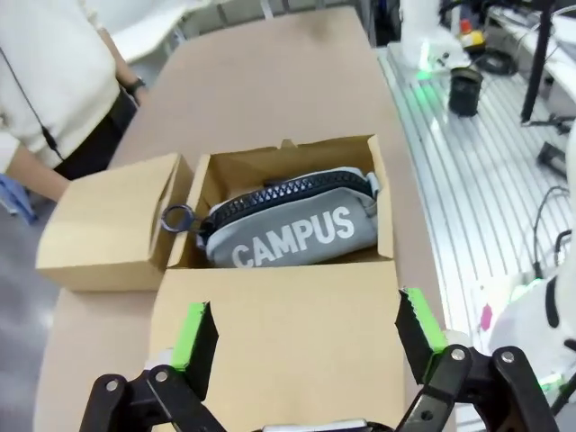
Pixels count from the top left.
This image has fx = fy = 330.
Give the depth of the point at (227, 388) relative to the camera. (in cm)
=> 26.4 centimetres.
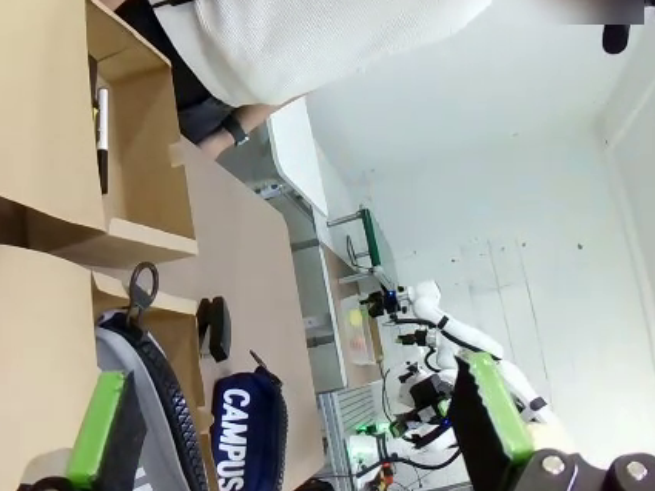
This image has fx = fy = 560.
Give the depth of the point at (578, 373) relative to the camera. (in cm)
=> 336.2 centimetres.
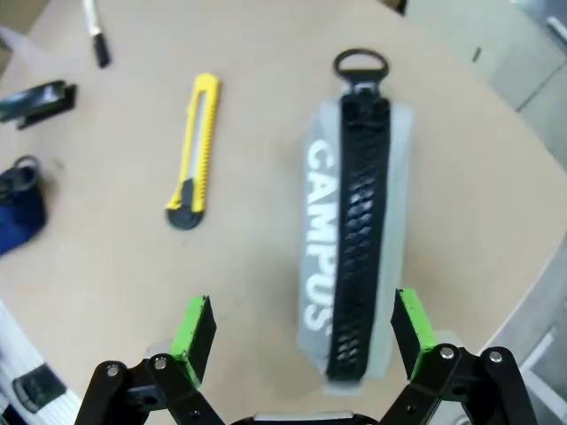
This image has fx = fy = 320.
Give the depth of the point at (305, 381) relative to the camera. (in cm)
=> 29.0 centimetres.
